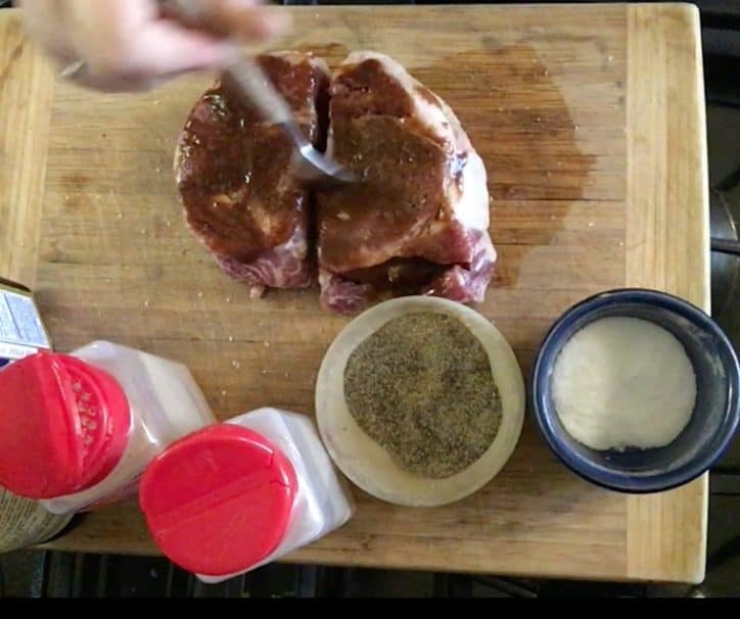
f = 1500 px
How wide is the white powder in bowl at (623,385) where the fingers would close on it?
2.6 inches
What's the depth to the ground black pepper at (424,393)?
27.4 inches
Would a 7.2 inches slot accommodate the white plastic container at (243,494) widthwise?
yes
For my lab report, what is the width of the seasoning in bowl at (420,400)?
3.8 inches
Distance between the ground black pepper at (424,393) and the white powder in bowl at (623,385) please
3.6 inches
Any idea how wide the ground black pepper at (424,393) is?
2.6 inches
